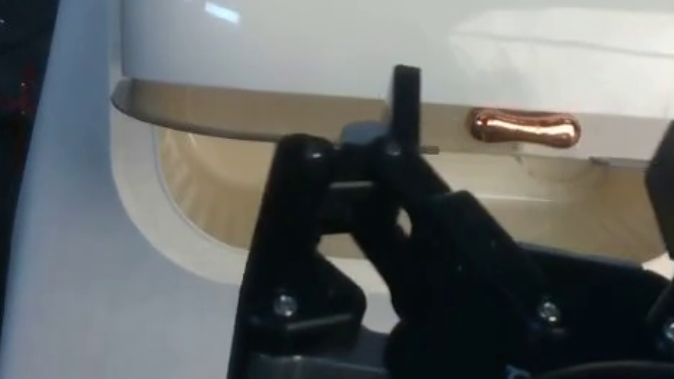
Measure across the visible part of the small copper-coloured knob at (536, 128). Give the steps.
Actual span ~ 4.4 cm
Endpoints: (469, 124), (580, 132)
Apparent span = sqrt((580 - 469)**2 + (132 - 124)**2) = 111 px
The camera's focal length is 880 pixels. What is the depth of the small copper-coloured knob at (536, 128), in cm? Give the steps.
Depth = focal length * actual span / apparent span = 880 * 4.4 / 111 = 34.9 cm
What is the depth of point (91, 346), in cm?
63.4
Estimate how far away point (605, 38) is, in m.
0.338
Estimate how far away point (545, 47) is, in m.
0.335
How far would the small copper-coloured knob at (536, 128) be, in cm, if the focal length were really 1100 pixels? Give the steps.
Depth = focal length * actual span / apparent span = 1100 * 4.4 / 111 = 43.6 cm
